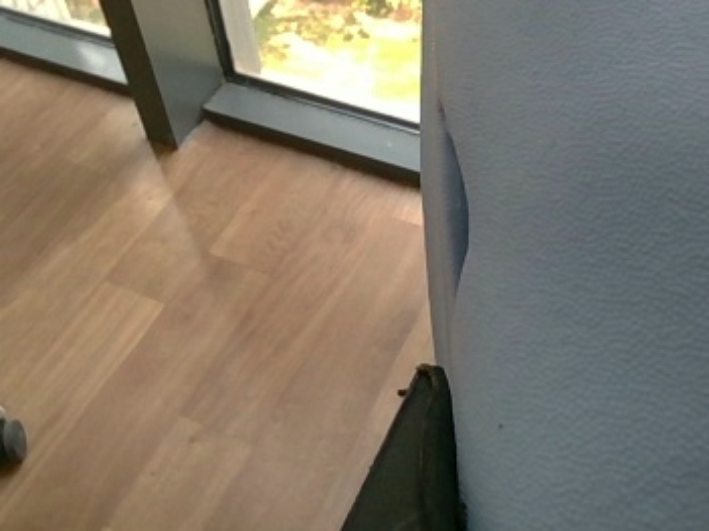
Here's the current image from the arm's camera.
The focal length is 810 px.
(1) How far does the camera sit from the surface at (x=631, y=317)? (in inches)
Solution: approximately 2.6 inches
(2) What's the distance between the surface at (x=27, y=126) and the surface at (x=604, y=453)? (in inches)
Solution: approximately 53.1 inches
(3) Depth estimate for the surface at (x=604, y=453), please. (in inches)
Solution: approximately 2.5 inches
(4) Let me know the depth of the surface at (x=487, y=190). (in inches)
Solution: approximately 3.0 inches
